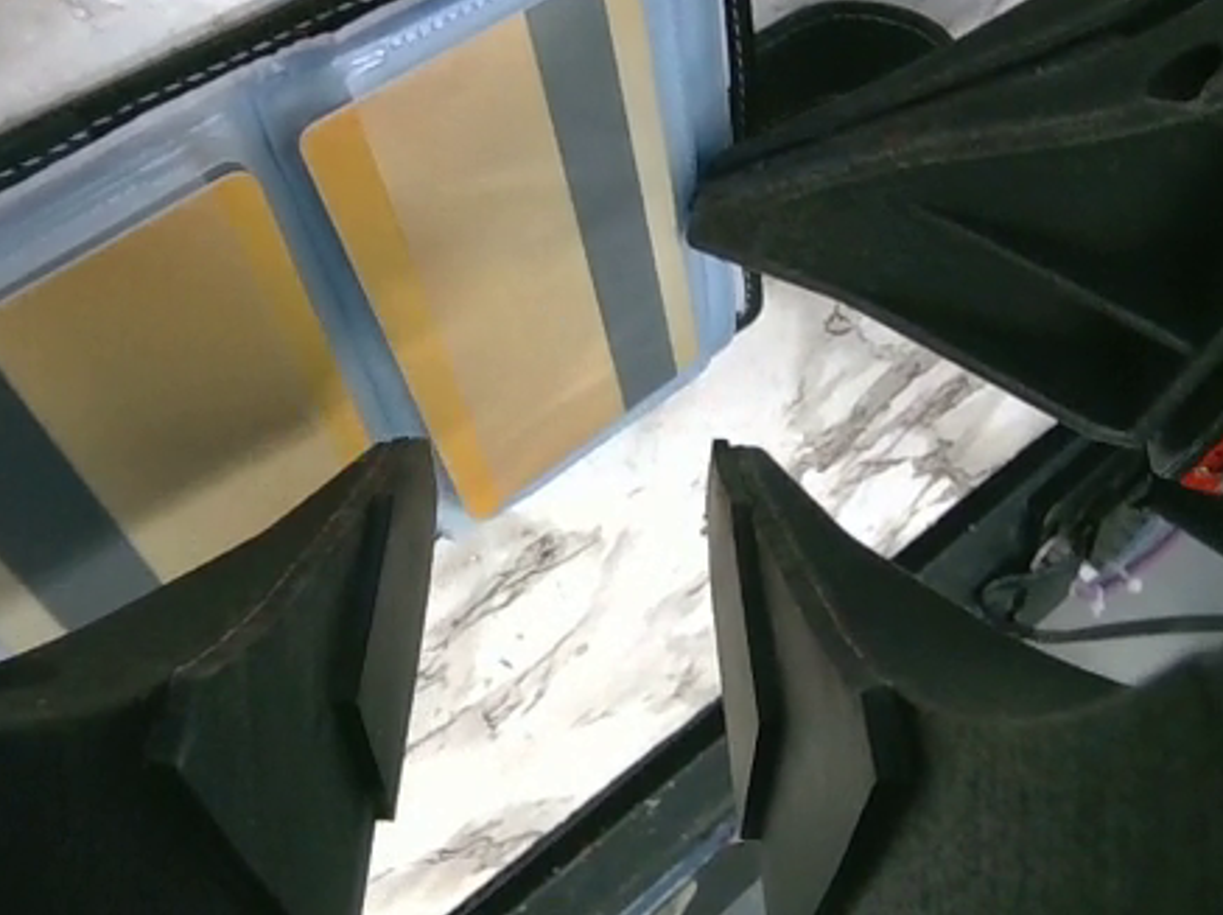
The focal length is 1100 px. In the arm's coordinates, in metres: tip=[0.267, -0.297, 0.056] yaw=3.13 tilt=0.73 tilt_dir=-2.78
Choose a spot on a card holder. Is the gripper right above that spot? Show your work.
Card holder: pixel (46, 373)
Where the gripper would land: (443, 358)
Error right in the picture ≈ -0.052 m
Error up in the picture ≈ 0.024 m
Picture right, in the arm's axes = (cos(yaw), sin(yaw)) = (cos(3.13), sin(3.13)) = (-1.000, 0.012)
Picture up, in the arm's axes = (-sin(yaw), cos(yaw)) = (-0.012, -1.000)
Move = error right × picture right + error up × picture up = -0.052 × (-1.000, 0.012) + 0.024 × (-0.012, -1.000) = (0.052, -0.025) m
Target = tip + move = (0.267, -0.297) + (0.052, -0.025) = (0.319, -0.322) m
Length of the move = √(0.052² + (-0.025)²) = 0.058 m
Lined up (within 0.02 m)? 0.058 ≥ 0.02, so no
